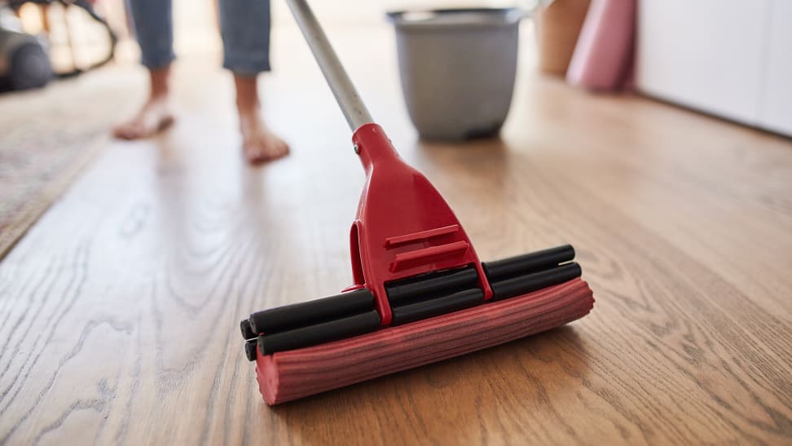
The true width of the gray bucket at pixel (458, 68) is 0.3m.
